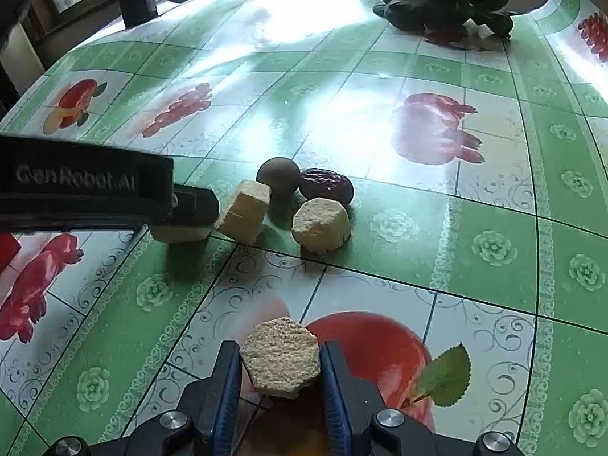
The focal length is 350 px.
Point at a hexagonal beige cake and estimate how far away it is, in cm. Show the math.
Pixel: (278, 352)
Edges: (248, 372), (317, 344)
Span in the image = sqrt((317 - 248)^2 + (372 - 344)^2) = 74 px
Actual span ≈ 2.5 cm
Distance from the camera = focal length * actual span / span in the image = 350 * 2.5 / 74 = 11.8 cm
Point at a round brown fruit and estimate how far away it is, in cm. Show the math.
Pixel: (278, 174)
Edges: (265, 161), (295, 190)
Span in the image = sqrt((295 - 265)^2 + (190 - 161)^2) = 42 px
Actual span ≈ 2.2 cm
Distance from the camera = focal length * actual span / span in the image = 350 * 2.2 / 42 = 18.3 cm
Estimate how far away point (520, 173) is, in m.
0.16
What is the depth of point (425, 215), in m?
0.16
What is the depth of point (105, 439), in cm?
12.7
